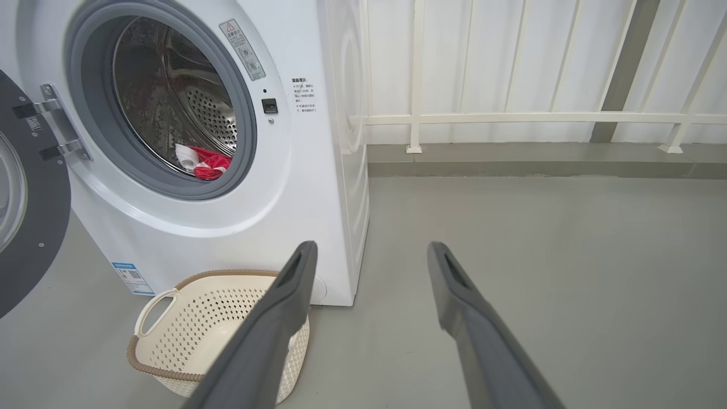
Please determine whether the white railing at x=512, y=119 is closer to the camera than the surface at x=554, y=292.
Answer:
no
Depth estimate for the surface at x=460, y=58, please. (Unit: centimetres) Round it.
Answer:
Depth: 114 centimetres.
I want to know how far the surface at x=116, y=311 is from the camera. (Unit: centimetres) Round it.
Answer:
Depth: 71 centimetres.
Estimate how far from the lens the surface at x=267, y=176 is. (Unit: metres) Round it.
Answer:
Its depth is about 0.50 metres.
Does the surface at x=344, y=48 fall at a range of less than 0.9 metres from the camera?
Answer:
yes
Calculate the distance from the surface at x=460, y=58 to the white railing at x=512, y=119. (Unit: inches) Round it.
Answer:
My estimate is 13 inches.
